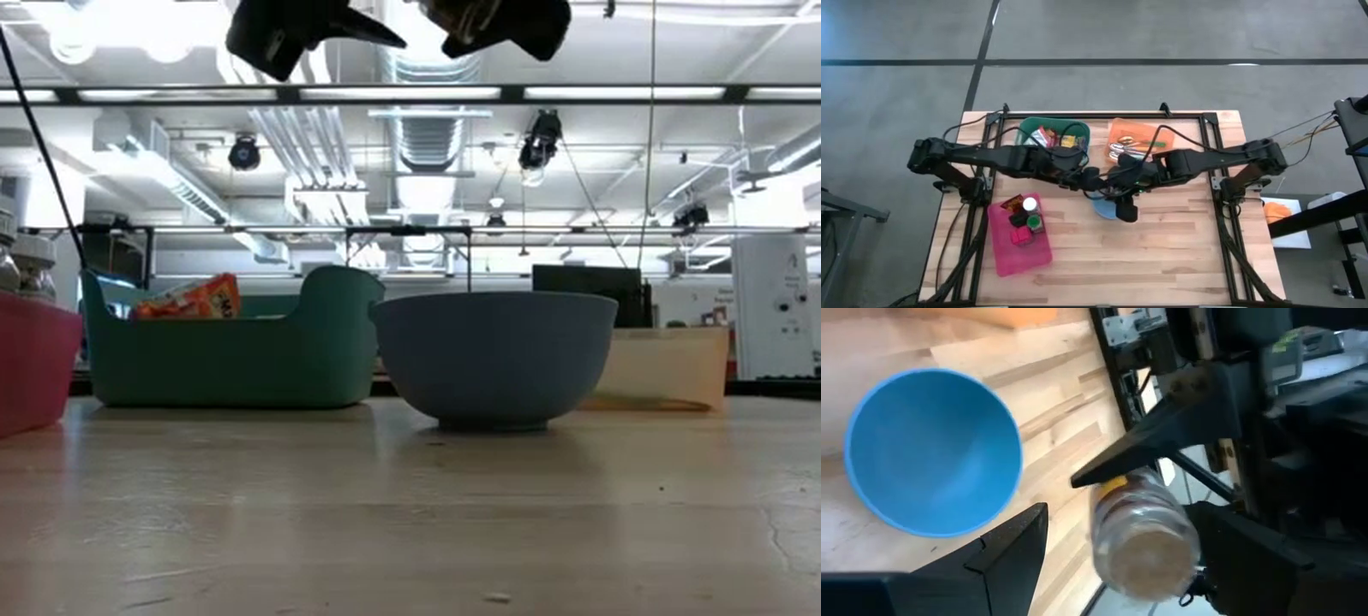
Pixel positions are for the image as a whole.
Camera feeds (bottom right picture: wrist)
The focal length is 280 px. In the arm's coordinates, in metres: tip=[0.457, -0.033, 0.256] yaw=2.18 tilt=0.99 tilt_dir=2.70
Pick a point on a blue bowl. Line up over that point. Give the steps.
Blue bowl: at (933, 451)
Where the gripper would land: (1122, 512)
Error right in the image ≈ 0.030 m (measured in the arm's xy plane; from this camera angle, the point appears left of the landing spot)
Error up in the image ≈ 0.047 m
Image right, in the arm's axes = (cos(yaw), sin(yaw)) = (cos(2.18), sin(2.18)) = (-0.572, 0.820)
Image up, in the arm's axes = (-sin(yaw), cos(yaw)) = (-0.820, -0.572)
Move = error right × image right + error up × image up = 0.030 × (-0.572, 0.820) + 0.047 × (-0.820, -0.572) = (-0.056, -0.002) m
Goal = tip + move = (0.457, -0.033) + (-0.056, -0.002) = (0.401, -0.035) m
Distance to move = √((-0.056)² + (-0.002)²) = 0.056 m
Lined up already (within 0.02 m)? 0.056 ≥ 0.02, so no
